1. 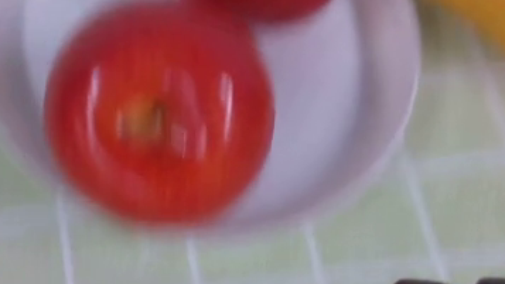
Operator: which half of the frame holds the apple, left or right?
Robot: Left.
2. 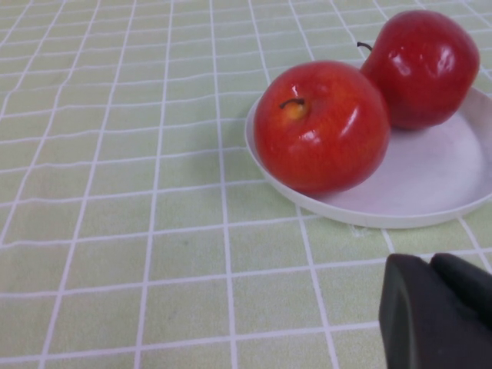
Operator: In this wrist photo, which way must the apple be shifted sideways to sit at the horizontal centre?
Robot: Left.
